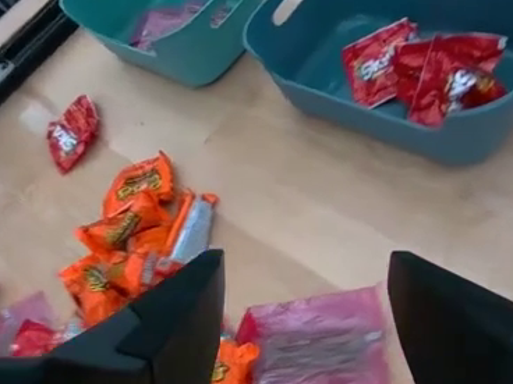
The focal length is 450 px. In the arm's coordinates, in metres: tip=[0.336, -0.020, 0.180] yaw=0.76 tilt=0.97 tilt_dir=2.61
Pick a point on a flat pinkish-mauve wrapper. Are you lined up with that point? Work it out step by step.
Flat pinkish-mauve wrapper: at (310, 348)
Spot straight below the gripper: (409, 382)
Gap right in the picture ≈ -0.056 m
Gap up in the picture ≈ 0.021 m
Picture right, in the arm's axes = (cos(yaw), sin(yaw)) = (cos(0.76), sin(0.76)) = (0.725, 0.689)
Picture up, in the arm's axes = (-sin(yaw), cos(yaw)) = (-0.689, 0.725)
Move = gap right * picture right + gap up * picture up = -0.056 * (0.725, 0.689) + 0.021 * (-0.689, 0.725) = (-0.055, -0.023) m
Target = tip + move = (0.336, -0.020) + (-0.055, -0.023) = (0.281, -0.043) m
Distance to move = sqrt((-0.055)^2 + (-0.023)^2) = 0.060 m
Lined up (within 0.02 m)? 0.060 >= 0.02, so no
